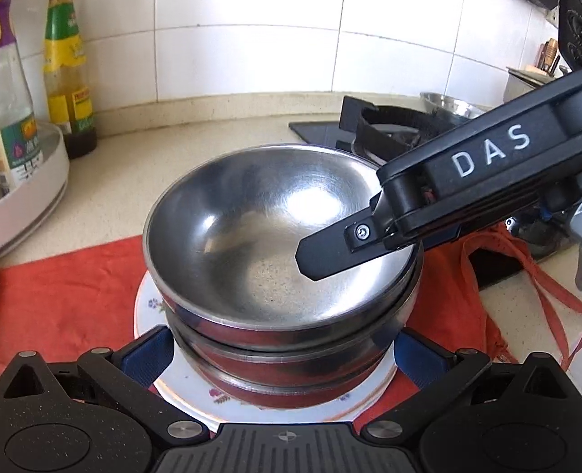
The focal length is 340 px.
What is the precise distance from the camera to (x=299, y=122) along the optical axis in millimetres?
557

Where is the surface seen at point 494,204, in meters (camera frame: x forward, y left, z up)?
(0.085, -0.059, 0.010)

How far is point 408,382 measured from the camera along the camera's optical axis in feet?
0.656

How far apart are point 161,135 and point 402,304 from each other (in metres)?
0.483

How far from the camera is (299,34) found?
527 mm

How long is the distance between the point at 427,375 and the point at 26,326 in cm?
27.6

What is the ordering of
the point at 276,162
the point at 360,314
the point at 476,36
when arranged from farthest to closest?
the point at 476,36
the point at 276,162
the point at 360,314

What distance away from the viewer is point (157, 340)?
0.120 metres

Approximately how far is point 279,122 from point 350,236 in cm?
49.0

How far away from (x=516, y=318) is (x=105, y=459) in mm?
326

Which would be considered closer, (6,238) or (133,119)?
(6,238)

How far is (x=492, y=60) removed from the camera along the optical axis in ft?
2.323

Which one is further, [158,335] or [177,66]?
[177,66]

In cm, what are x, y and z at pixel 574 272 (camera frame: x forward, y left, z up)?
(32.5, -36.9, -4.2)

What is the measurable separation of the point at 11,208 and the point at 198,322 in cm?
28.5

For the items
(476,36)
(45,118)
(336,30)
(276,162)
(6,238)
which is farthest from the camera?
(476,36)

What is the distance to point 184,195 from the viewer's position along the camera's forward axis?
0.558ft

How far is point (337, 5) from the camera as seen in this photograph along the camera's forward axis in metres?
0.511

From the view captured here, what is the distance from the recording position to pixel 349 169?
0.591 feet

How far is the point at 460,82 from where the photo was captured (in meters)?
0.724

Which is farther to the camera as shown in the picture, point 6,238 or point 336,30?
point 336,30

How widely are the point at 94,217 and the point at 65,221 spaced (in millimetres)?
36

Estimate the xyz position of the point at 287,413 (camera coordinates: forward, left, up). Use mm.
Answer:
(156, 1, -90)
